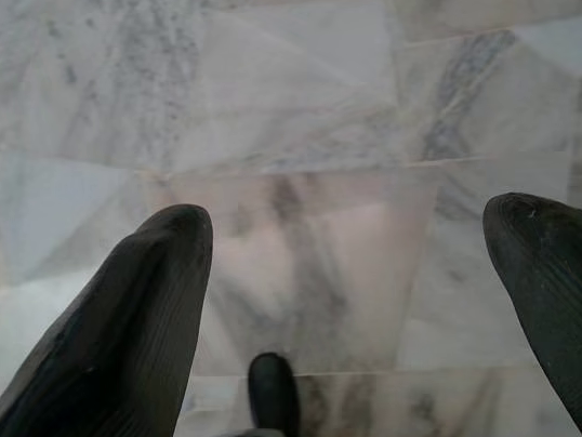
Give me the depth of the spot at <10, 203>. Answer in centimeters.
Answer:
Looking through the camera, the spot at <10, 203> is about 78 cm away.
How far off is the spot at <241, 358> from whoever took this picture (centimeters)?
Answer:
From where the picture was taken, the spot at <241, 358> is about 70 cm away.
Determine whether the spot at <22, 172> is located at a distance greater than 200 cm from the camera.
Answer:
Nope
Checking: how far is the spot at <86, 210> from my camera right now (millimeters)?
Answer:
The distance from the camera to the spot at <86, 210> is 759 mm.
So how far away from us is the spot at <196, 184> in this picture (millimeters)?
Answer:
Along the camera's viewing axis, the spot at <196, 184> is 744 mm out.
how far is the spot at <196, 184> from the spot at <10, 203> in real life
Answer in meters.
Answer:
The distance separating the spot at <10, 203> and the spot at <196, 184> is roughly 0.33 m.
